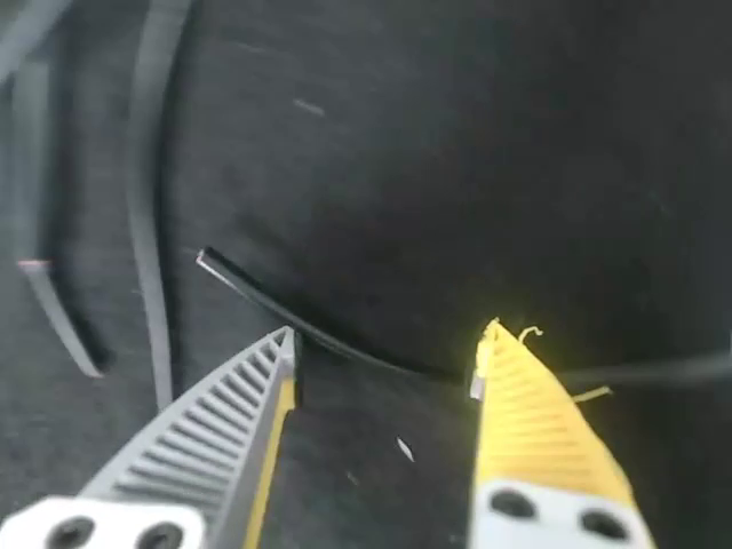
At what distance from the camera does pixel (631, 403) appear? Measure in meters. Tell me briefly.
Looking through the camera, pixel (631, 403) is about 0.148 meters away.
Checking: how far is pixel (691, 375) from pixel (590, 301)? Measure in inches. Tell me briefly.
The distance separating pixel (691, 375) and pixel (590, 301) is roughly 1.4 inches.
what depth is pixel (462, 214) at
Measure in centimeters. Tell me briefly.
Pixel (462, 214) lies at roughly 13.8 centimeters from the camera.
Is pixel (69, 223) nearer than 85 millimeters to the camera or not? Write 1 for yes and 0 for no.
0
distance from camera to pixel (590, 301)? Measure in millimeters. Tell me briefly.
From where the picture was taken, pixel (590, 301) is about 143 millimeters away.
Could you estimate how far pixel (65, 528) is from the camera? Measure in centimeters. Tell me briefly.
Pixel (65, 528) is at a depth of 7.2 centimeters.
